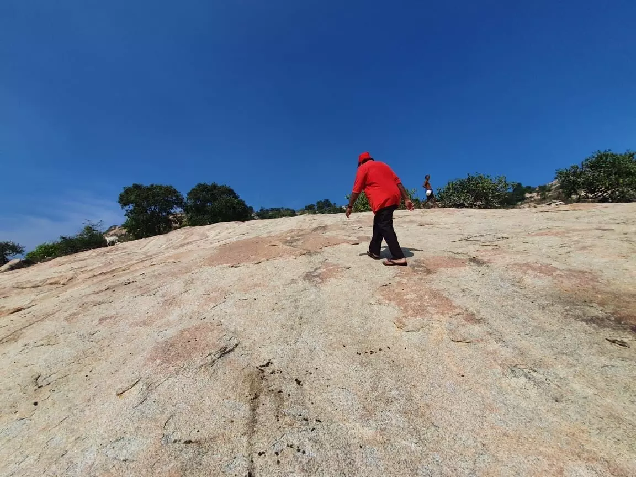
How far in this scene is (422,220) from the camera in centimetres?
751

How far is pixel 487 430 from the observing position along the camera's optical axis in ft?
5.42

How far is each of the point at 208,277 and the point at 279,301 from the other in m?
1.59

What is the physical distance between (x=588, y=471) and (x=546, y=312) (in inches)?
60.3

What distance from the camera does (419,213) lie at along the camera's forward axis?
8.44 meters

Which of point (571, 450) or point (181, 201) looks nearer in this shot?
point (571, 450)

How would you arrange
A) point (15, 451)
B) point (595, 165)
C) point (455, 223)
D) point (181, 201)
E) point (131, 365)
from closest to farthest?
point (15, 451) < point (131, 365) < point (455, 223) < point (595, 165) < point (181, 201)

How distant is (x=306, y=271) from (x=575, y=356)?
2.99 metres

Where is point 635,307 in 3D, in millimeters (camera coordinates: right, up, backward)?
(2745, -595, -2492)

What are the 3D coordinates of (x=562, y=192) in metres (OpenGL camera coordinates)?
(13.82, 2.61, -16.30)

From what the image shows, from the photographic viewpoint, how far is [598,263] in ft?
11.0

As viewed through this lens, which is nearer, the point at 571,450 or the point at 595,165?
the point at 571,450

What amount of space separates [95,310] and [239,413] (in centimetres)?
304

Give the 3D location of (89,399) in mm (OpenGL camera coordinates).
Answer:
(-1723, -1216, -2168)

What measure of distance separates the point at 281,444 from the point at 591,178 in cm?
1865

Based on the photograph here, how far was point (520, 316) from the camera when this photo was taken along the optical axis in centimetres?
262

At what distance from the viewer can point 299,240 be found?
6.10 meters

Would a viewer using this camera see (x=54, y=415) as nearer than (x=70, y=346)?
Yes

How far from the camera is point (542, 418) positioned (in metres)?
1.68

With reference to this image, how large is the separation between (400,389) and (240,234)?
22.5 ft

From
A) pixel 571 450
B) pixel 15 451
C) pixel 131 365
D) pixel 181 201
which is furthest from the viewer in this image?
pixel 181 201

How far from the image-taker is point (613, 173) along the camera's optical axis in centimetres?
1327

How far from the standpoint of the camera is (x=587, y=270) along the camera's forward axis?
323cm
